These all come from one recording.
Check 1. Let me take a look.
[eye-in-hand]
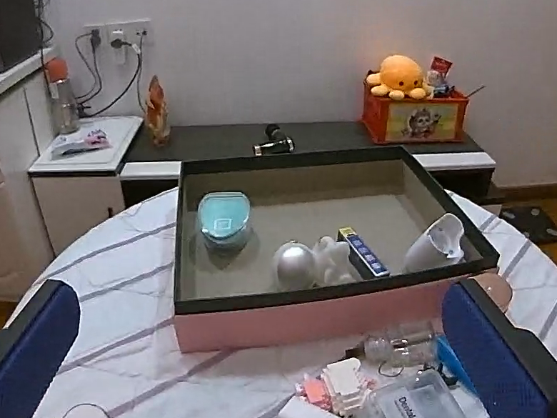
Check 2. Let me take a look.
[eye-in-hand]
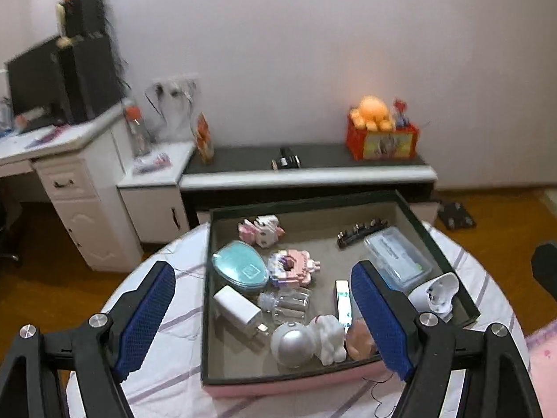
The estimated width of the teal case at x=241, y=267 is 5.2 cm.
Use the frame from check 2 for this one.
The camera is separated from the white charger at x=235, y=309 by 25.8 cm.
